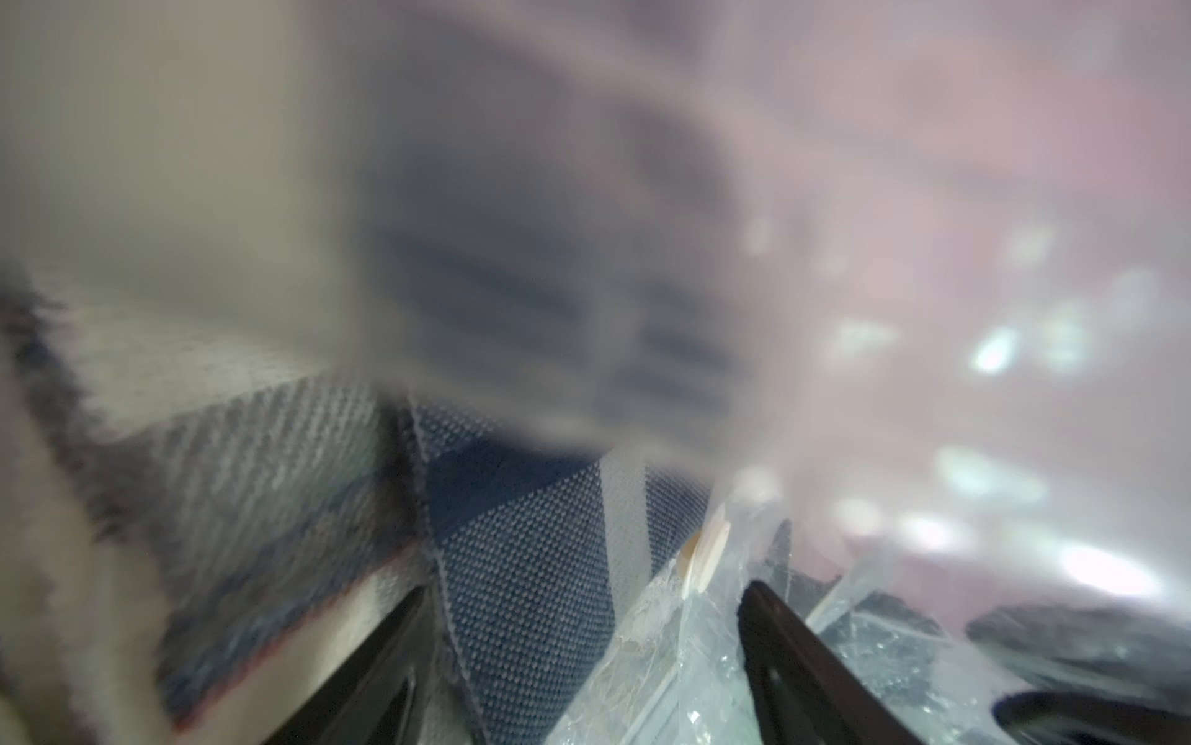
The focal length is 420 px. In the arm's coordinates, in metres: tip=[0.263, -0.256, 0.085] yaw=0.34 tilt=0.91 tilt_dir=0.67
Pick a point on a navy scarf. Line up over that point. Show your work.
Navy scarf: at (529, 579)
Where the gripper would land: (510, 550)
Gap right in the picture ≈ 0.005 m
Gap up in the picture ≈ -0.010 m
Picture right, in the arm's axes = (cos(yaw), sin(yaw)) = (cos(0.34), sin(0.34)) = (0.943, 0.333)
Picture up, in the arm's axes = (-sin(yaw), cos(yaw)) = (-0.333, 0.943)
Move = gap right * picture right + gap up * picture up = 0.005 * (0.943, 0.333) + (-0.010) * (-0.333, 0.943) = (0.008, -0.008) m
Goal = tip + move = (0.263, -0.256) + (0.008, -0.008) = (0.271, -0.264) m
Length of the move = sqrt(0.008^2 + (-0.008)^2) = 0.011 m
Already lined up (within 0.02 m)? 0.011 < 0.02, so yes
